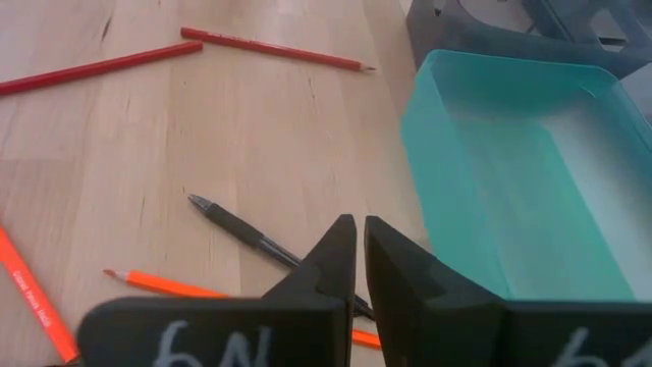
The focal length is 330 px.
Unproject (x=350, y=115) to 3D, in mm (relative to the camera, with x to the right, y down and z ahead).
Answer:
(22, -57, 286)

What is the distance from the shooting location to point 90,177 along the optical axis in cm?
21.0

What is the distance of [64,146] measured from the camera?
0.708 ft

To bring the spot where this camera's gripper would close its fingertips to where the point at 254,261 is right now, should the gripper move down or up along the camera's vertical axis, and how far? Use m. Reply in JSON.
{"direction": "down", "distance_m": 0.032}

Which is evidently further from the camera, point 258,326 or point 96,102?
point 96,102

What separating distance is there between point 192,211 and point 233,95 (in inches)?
4.08

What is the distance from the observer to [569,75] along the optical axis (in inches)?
11.35

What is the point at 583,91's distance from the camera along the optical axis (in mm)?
302

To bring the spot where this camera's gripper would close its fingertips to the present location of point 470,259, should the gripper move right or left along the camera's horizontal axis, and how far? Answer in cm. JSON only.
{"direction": "right", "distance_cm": 7.8}

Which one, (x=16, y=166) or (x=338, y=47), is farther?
(x=338, y=47)

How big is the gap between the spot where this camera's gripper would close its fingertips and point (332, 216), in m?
0.129

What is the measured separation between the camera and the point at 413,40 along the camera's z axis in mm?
347

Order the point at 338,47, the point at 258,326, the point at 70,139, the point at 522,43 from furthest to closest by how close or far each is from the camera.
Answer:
the point at 338,47 → the point at 522,43 → the point at 70,139 → the point at 258,326

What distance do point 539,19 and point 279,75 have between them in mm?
323

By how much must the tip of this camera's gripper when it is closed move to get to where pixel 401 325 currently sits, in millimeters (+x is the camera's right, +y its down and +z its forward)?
(6, 12, -38)

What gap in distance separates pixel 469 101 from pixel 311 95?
0.144 metres

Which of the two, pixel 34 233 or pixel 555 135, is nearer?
pixel 34 233

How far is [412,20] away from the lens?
0.350m

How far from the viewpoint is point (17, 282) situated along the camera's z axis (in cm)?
17.4

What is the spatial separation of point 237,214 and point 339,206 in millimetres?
72

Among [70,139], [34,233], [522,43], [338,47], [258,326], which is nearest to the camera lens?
[258,326]

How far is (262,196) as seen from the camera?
0.232 m

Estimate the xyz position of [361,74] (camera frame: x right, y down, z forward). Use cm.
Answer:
(3.4, -10.1, 31.2)

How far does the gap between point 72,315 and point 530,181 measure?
0.351m

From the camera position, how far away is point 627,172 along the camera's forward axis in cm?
27.5

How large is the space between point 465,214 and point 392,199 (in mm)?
63

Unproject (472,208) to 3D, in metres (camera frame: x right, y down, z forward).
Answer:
(0.088, 0.016, 0.197)
